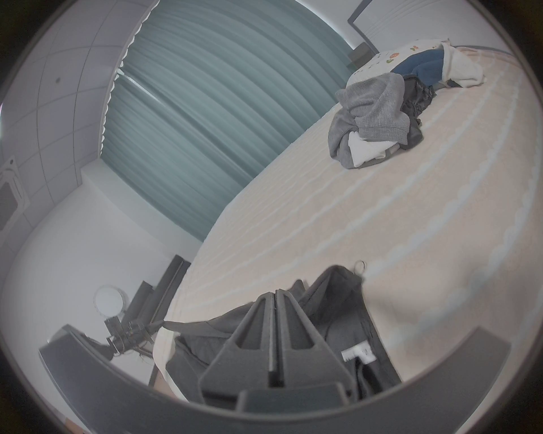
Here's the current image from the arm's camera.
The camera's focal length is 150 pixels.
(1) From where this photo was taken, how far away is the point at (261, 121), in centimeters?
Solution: Estimated at 125.8 cm.
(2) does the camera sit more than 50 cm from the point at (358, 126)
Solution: No.
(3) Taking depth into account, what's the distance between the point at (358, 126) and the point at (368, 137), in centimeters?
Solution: approx 3.2 cm
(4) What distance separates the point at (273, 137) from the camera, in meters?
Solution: I'd say 1.345 m.
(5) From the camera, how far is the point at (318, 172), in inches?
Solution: That's 15.9 in.
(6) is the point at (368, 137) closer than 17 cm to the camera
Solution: No.
